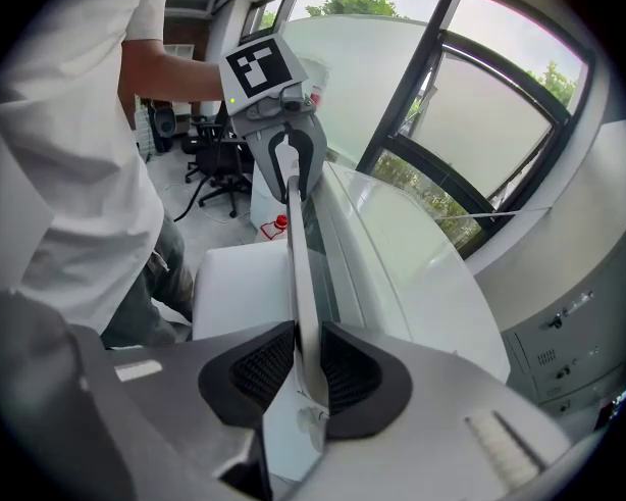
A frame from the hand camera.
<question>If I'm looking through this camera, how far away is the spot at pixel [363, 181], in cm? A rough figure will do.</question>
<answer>24 centimetres</answer>
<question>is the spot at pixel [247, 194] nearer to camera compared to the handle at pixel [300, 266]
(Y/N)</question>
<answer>N</answer>
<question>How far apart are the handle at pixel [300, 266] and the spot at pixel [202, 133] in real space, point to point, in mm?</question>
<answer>2343 millimetres</answer>
